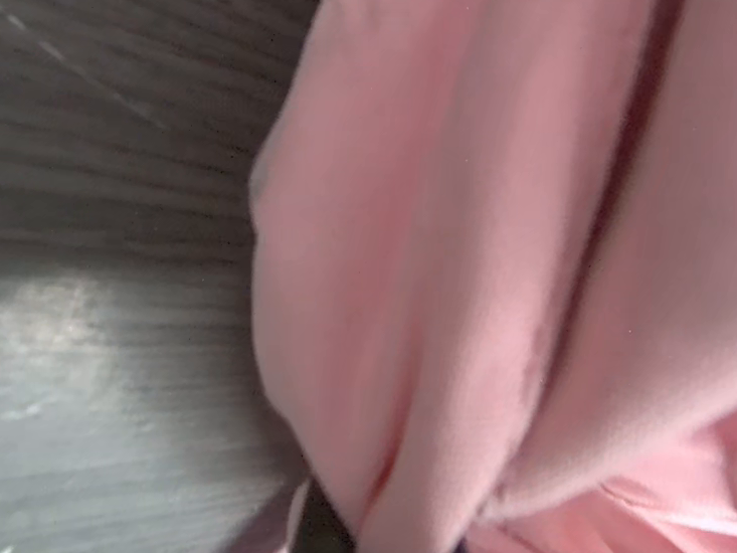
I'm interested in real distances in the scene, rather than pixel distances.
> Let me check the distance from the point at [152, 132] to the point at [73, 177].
About 1.2 cm.
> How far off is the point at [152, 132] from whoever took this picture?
Close to 9.7 cm.
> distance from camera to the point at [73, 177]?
Approximately 9.3 cm.
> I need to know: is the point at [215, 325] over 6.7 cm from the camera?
Yes.
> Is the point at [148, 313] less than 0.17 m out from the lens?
Yes.
